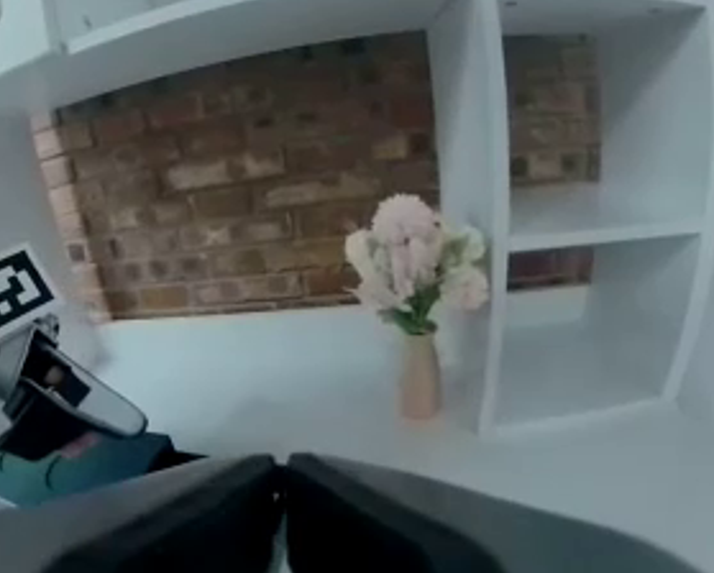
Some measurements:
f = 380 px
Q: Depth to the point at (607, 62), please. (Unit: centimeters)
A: 49.1 centimeters.
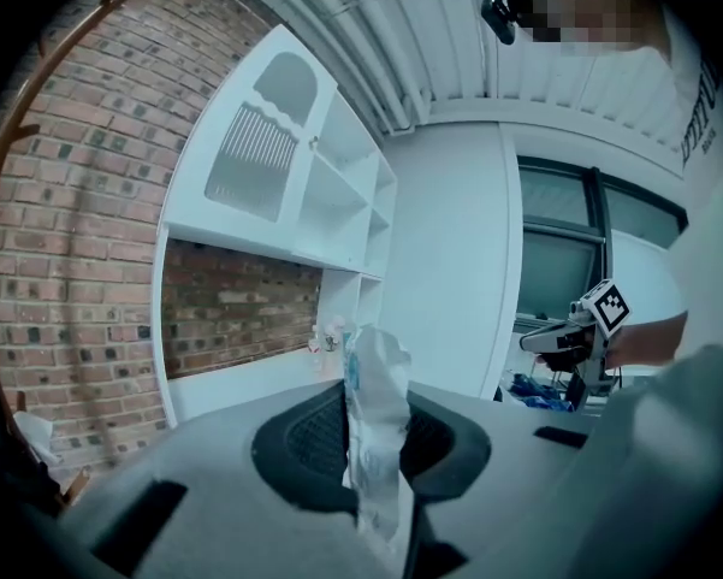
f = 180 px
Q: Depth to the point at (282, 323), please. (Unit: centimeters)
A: 84.4 centimeters.
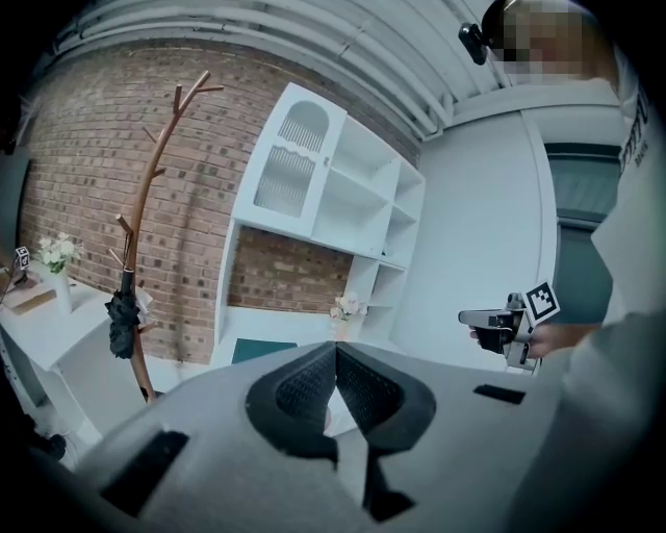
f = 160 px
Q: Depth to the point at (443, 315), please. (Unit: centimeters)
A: 94.7 centimeters.
